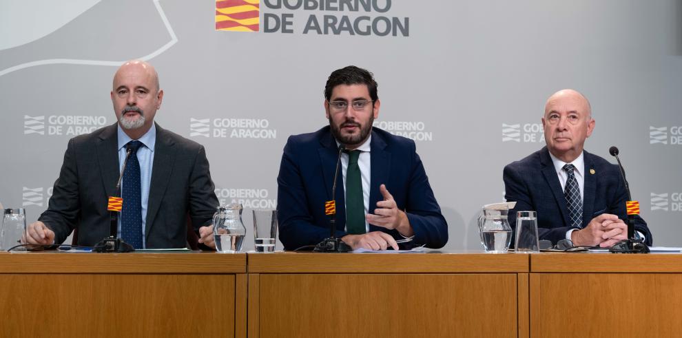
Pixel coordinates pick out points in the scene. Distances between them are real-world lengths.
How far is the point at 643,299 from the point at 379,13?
8.40 ft

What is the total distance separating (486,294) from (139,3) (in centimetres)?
287

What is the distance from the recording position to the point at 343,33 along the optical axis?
414cm

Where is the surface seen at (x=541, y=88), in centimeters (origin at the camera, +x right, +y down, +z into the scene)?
(124, -50, 421)

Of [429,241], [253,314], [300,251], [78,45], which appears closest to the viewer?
[253,314]

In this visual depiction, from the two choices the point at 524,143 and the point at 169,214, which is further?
the point at 524,143

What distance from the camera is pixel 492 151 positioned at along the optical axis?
4172 mm

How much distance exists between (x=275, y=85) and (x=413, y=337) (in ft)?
7.72

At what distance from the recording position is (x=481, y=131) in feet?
13.7

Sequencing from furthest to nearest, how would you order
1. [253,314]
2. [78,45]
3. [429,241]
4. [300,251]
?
[78,45], [429,241], [300,251], [253,314]

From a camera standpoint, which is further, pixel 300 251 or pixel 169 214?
pixel 169 214

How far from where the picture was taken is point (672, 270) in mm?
2088

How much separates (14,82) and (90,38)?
49cm

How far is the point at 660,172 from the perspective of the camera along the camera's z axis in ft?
13.9

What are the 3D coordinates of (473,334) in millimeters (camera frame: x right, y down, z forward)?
(393, 492, 2023)

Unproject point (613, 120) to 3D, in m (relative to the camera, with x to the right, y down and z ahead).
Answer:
(1.69, -0.30, 4.23)

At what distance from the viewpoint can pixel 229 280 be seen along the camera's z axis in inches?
79.1

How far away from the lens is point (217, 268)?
2.01 metres

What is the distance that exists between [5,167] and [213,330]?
2.46m

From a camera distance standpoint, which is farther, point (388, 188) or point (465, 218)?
point (465, 218)

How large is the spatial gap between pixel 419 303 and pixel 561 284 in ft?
1.42

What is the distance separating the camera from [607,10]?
4289 millimetres

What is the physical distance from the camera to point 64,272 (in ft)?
6.48
